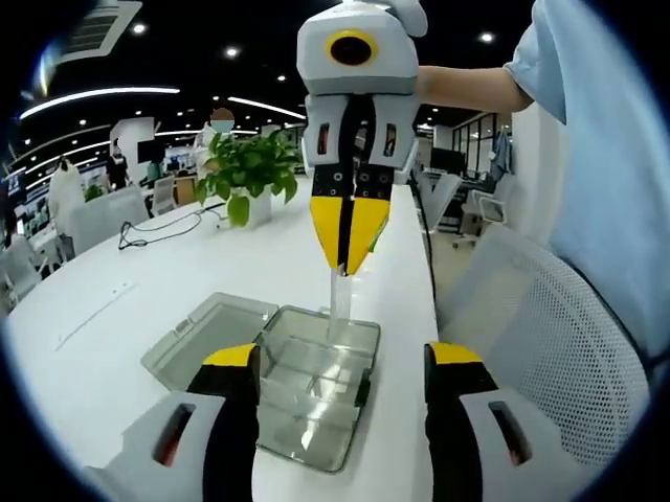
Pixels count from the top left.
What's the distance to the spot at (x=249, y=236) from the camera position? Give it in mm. 576
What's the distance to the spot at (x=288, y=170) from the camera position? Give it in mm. 616
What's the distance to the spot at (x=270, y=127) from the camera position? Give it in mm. 4949
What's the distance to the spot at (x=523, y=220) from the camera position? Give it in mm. 1568
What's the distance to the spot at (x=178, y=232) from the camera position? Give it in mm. 606
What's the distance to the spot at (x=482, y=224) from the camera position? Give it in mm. 2363
